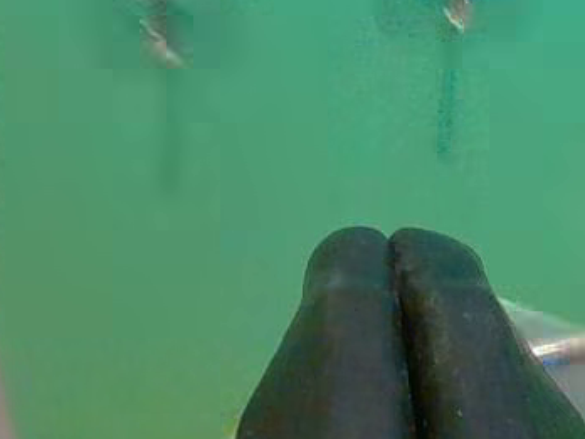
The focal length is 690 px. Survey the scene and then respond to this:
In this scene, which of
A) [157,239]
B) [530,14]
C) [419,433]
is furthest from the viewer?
[157,239]

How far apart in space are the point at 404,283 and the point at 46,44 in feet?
0.706

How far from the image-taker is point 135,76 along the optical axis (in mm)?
257

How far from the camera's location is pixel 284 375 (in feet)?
0.227

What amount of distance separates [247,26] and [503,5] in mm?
91

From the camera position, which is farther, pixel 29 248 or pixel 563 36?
pixel 29 248

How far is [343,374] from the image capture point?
6.5 centimetres

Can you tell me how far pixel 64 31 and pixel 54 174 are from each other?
0.188ft

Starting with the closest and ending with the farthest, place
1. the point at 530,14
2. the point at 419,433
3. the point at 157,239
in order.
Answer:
the point at 419,433, the point at 530,14, the point at 157,239

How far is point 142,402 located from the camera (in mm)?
323

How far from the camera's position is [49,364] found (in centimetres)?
32.0

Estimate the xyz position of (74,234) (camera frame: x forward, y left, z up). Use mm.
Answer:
(288, 89, -6)

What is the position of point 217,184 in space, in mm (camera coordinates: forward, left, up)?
(272, 29, 14)

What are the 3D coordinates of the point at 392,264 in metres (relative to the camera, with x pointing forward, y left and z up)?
(0.088, -0.013, -0.006)

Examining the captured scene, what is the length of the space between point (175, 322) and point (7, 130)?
104mm

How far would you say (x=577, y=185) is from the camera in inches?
10.13

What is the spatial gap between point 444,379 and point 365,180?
20.3cm

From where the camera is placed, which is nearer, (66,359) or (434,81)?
(434,81)

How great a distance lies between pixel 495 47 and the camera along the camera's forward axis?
240 mm

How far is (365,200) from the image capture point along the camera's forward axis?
26.9 cm

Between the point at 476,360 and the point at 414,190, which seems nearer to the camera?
the point at 476,360

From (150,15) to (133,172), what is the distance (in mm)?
61

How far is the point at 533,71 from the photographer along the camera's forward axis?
242 millimetres
